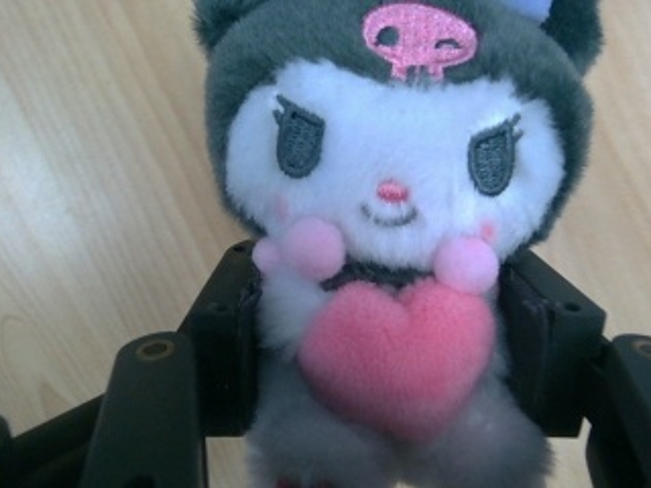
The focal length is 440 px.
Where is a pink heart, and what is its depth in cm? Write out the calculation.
Pixel: (393, 354)
Opposite edges: (317, 321), (474, 381)
Span in the image = √((474 − 317)² + (381 − 321)²) = 168 px
Actual span ≈ 2.8 cm
Distance from the camera = focal length × actual span / span in the image = 440 × 2.8 / 168 = 7.3 cm
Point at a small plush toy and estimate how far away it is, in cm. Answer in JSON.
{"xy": [399, 108], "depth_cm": 7.1}
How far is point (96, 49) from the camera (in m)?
0.24
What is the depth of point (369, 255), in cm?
7.5
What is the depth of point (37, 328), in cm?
24.4
